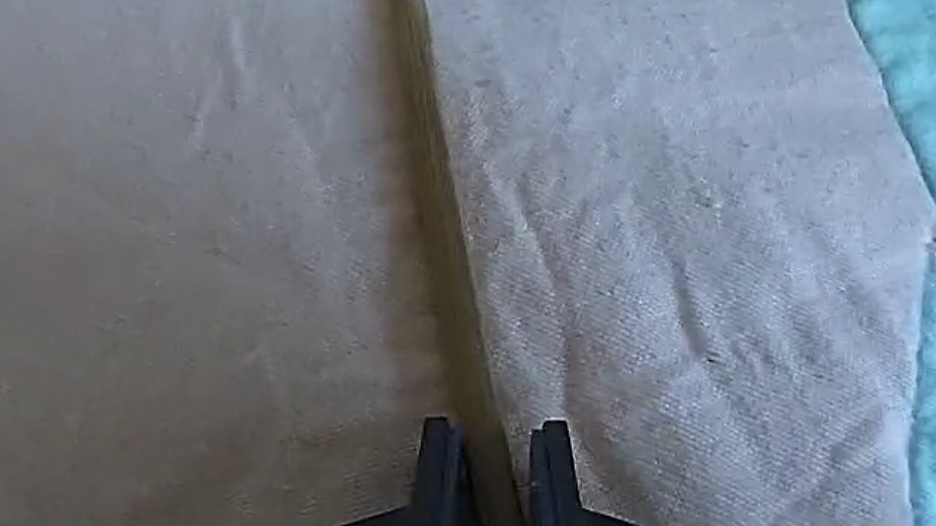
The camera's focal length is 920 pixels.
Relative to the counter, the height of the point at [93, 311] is 0.000 m.
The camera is 0.121 m above the counter.
